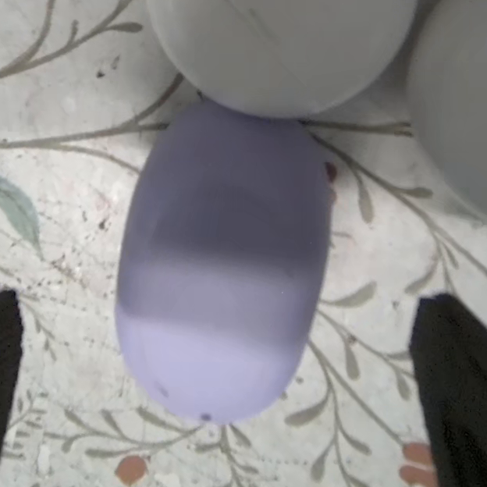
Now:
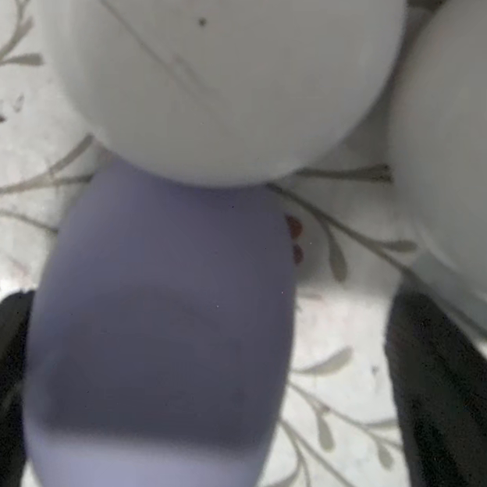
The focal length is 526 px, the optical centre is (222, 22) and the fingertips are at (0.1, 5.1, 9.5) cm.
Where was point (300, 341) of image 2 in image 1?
[331, 274]
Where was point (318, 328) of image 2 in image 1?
[348, 264]
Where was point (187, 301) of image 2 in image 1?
[252, 195]
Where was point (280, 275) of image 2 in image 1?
[320, 193]
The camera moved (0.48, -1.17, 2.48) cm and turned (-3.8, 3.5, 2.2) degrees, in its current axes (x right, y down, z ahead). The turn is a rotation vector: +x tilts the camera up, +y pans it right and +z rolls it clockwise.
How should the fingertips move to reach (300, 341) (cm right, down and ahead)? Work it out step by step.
Match in image 1: (331, 274)
Lens distortion: small
With the camera's turn undone = (331, 274) rotated by (3.8, -3.5, -2.2) degrees = (304, 226)
Shift in y = 226 − 341 = -115 px
Pixels from centre = 226 − 22 = 204 px
Depth = (focal length × move down − pixels from centre × move ahead) / shift = (526 × (-1.17) − 204 × 2.48) / (-115) = (-615.42 − 505.92) / (-115) = -1121.34 / (-115) = 9.8 cm
Right of the camera ≈ 1.5 cm
Down from the camera ≈ 5.5 cm
Offset = (right, down, depth) − fingertips = (1.5, 5.5, 9.8) − (0.1, 5.1, 9.5) = (1.4, 0.4, 0.3) cm
Between the fingers? yes
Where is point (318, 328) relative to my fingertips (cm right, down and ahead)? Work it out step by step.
Match in image 1: (348, 264)
Lens distortion: small
With the camera's turn undone = (348, 264) rotated by (3.8, -3.5, -2.2) degrees = (320, 216)
Shift in y = 216 − 328 = -112 px
Pixels from centre = 216 − 22 = 194 px
Depth = (focal length × move down − pixels from centre × move ahead) / shift = (526 × (-1.17) − 194 × 2.48) / (-112) = (-615.42 − 481.12) / (-112) = -1096.54 / (-112) = 9.8 cm
Right of the camera ≈ 1.8 cm
Down from the camera ≈ 5.4 cm
Offset = (right, down, depth) − fingertips = (1.8, 5.4, 9.8) − (0.1, 5.1, 9.5) = (1.7, 0.3, 0.3) cm
Between the fingers? yes
